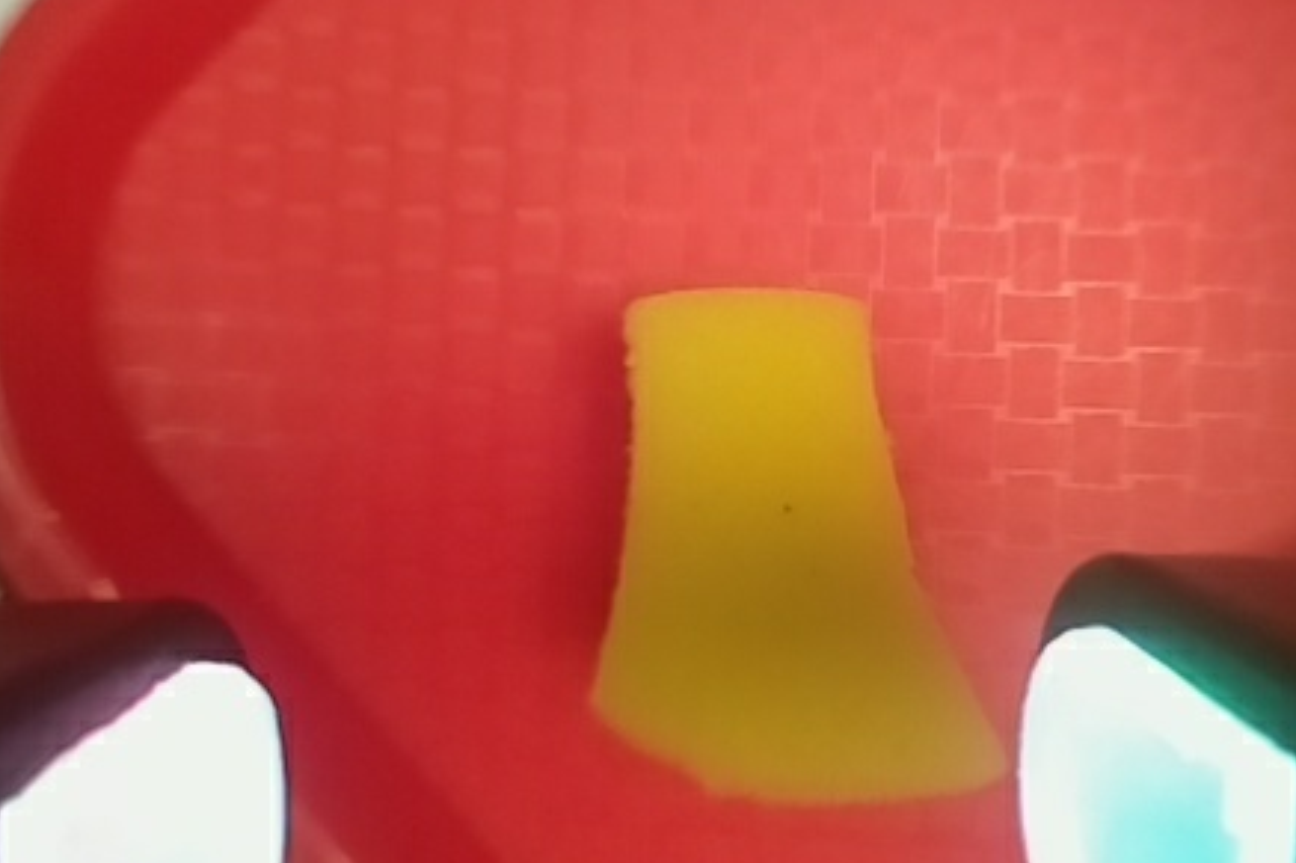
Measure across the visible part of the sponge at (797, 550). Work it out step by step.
Real size ≈ 5.3 cm
Opposite edges: (797, 292), (797, 802)
Size in pixels = 802 - 292 = 510 px
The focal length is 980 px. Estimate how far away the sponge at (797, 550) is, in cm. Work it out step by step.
Distance from the camera = focal length · real size / size in pixels = 980 · 5.3 / 510 = 10.2 cm
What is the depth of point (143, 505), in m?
0.130
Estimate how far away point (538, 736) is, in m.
0.131
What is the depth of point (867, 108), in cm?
12.8
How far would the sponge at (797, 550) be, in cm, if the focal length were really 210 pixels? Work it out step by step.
Distance from the camera = focal length · real size / size in pixels = 210 · 5.3 / 510 = 2.2 cm
